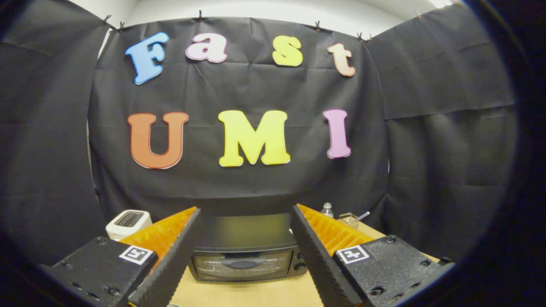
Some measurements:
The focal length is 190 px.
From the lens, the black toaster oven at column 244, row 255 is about 0.368 m away.
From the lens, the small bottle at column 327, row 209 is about 0.645 m away.
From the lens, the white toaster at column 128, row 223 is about 0.439 m away.
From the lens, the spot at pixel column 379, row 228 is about 1.088 m away.
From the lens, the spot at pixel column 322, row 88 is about 0.974 m away.
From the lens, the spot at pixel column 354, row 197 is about 1.020 m away.
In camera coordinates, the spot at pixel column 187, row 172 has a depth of 0.763 m.
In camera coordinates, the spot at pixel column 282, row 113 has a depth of 0.922 m.
